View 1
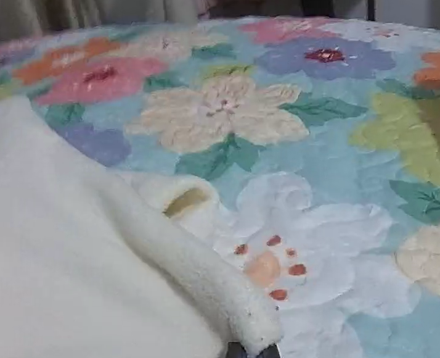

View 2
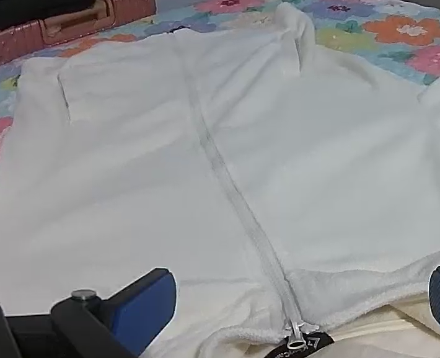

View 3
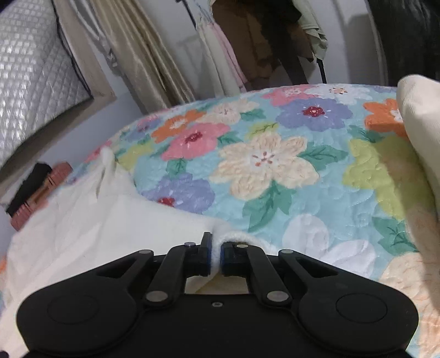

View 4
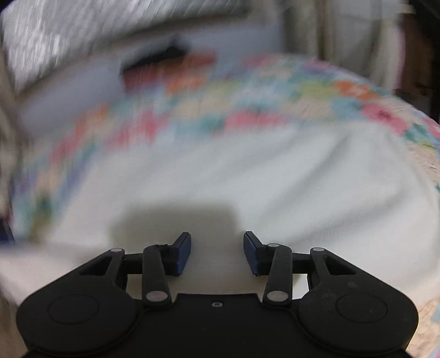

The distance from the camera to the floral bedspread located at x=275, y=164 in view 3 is 268mm.
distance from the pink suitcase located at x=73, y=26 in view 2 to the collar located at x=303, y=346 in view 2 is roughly 924mm
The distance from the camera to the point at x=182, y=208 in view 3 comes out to 267mm.
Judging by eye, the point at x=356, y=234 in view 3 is 150mm from the camera.
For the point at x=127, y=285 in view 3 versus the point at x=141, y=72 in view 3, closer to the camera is the point at x=127, y=285 in view 3.
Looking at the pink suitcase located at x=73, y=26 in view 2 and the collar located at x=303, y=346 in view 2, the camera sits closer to the collar.
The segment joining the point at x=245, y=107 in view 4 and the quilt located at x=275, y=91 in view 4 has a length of 141mm.
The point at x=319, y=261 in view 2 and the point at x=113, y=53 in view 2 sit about 496mm from each other.
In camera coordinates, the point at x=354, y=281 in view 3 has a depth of 56mm.
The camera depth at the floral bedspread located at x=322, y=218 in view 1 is 244mm.
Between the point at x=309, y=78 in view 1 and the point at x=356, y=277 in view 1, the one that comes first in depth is the point at x=356, y=277 in view 1.
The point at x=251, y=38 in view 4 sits 1053mm from the camera.
